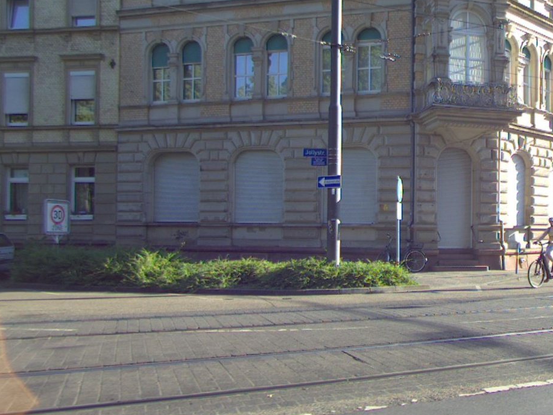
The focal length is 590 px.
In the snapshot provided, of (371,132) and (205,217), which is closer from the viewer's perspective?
(371,132)

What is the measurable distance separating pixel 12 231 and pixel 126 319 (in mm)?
16956

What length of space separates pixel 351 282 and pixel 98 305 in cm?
578

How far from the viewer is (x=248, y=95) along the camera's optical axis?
2194cm

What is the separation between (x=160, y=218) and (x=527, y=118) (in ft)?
47.6

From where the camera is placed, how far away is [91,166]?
24534mm

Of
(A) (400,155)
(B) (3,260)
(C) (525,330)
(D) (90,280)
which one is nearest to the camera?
(C) (525,330)

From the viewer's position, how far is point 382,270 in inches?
597

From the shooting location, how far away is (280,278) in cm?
1462

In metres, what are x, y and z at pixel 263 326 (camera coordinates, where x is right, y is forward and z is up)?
(-0.18, 9.59, -1.81)

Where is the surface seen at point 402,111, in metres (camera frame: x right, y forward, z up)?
(4.23, 19.61, 3.09)

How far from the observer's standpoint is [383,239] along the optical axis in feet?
64.8

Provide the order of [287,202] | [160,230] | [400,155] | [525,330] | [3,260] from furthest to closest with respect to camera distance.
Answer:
[160,230] > [287,202] > [400,155] > [3,260] > [525,330]

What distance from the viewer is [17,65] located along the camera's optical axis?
2561 cm

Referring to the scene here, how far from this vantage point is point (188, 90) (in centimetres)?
2336

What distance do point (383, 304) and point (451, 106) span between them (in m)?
8.24

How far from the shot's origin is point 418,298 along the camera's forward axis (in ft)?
41.4

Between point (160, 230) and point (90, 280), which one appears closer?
point (90, 280)

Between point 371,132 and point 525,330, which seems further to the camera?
point 371,132

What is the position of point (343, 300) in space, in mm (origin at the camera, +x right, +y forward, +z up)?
(1426, 12501, -1886)

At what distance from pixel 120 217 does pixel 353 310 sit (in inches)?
593

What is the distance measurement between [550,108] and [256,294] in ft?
49.2

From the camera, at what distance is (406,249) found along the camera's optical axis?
18.9 metres
